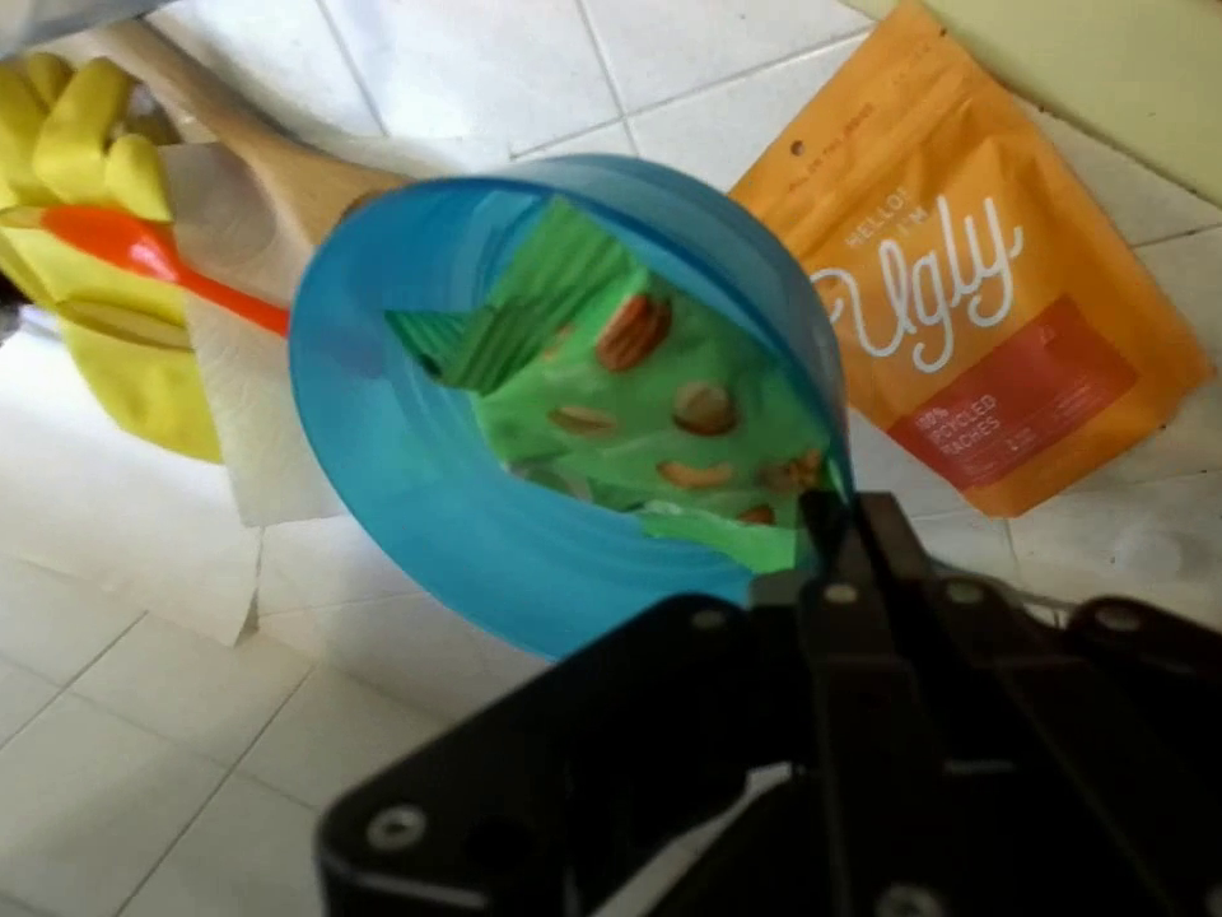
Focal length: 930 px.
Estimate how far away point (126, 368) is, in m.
0.48
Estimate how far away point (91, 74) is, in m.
0.42
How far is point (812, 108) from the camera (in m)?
0.36
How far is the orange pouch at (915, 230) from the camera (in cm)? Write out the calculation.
Real size ≈ 18.2 cm
Endpoints: (813, 100), (1100, 464)
Apparent size = √((1100 - 813)² + (464 - 100)²) = 464 px
Depth = focal length × real size / apparent size = 930 × 18.2 / 464 = 36.5 cm
